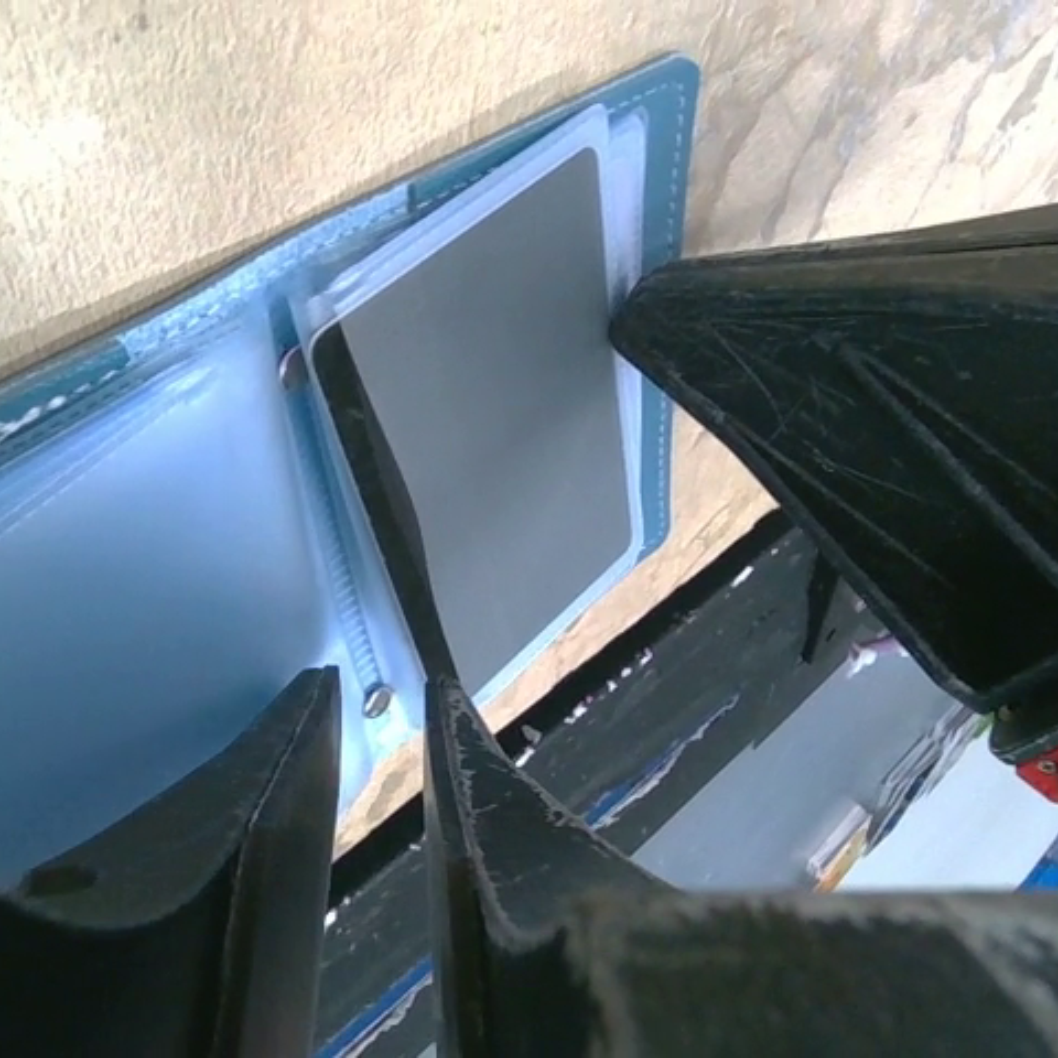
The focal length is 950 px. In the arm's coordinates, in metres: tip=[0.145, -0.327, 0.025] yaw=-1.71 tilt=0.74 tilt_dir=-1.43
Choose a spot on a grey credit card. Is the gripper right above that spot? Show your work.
Grey credit card: at (466, 364)
Going straight down, the gripper lands at: (317, 637)
Offset right in the picture ≈ 0.024 m
Offset up in the picture ≈ 0.046 m
Picture right, in the arm's axes = (cos(yaw), sin(yaw)) = (cos(-1.71), sin(-1.71)) = (-0.139, -0.990)
Picture up, in the arm's axes = (-sin(yaw), cos(yaw)) = (0.990, -0.139)
Move = offset right × picture right + offset up × picture up = 0.024 × (-0.139, -0.990) + 0.046 × (0.990, -0.139) = (0.042, -0.030) m
Goal = tip + move = (0.145, -0.327) + (0.042, -0.030) = (0.187, -0.357) m
Length of the move = √(0.042² + (-0.030)²) = 0.052 m
Lined up (within 0.02 m)? 0.052 ≥ 0.02, so no
